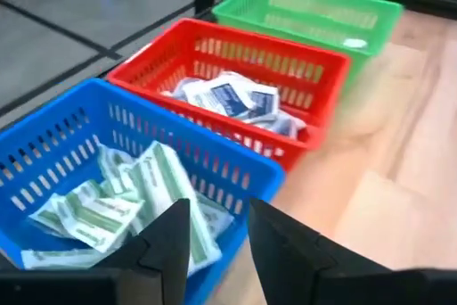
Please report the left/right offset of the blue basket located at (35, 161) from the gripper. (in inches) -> In the left-right direction, the blue basket located at (35, 161) is displaced from the claw by 4.6 inches to the left.
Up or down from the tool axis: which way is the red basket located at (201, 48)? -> In gripper coordinates, pointing straight at the red basket located at (201, 48) requires the gripper to move up.
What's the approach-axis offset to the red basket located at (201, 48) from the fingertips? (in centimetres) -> To be level with the red basket located at (201, 48), the gripper must still advance 20.4 centimetres.
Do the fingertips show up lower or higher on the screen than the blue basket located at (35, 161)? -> The fingertips are lower in the image.
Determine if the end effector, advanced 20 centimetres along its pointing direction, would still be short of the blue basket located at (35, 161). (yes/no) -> no
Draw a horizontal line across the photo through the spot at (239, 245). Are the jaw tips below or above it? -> The jaw tips appear above the spot at (239, 245) in the photo.
